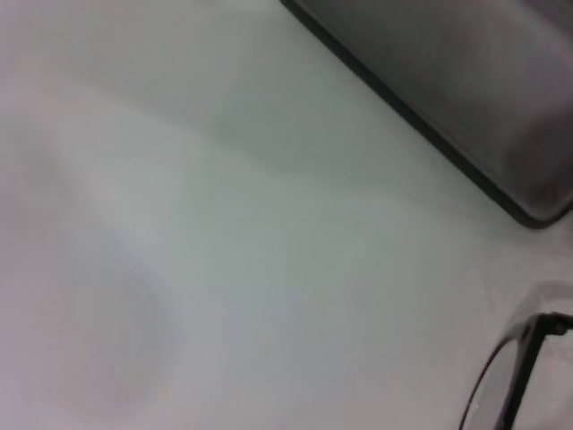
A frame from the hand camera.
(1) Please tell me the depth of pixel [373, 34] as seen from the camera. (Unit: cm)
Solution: 23.2
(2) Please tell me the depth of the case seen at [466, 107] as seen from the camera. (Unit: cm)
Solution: 21.6
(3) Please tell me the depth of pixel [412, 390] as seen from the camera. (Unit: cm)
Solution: 20.7
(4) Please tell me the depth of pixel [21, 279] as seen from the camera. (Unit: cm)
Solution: 26.0
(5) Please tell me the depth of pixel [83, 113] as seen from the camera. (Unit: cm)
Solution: 26.9
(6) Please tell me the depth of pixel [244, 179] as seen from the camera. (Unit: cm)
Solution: 24.2
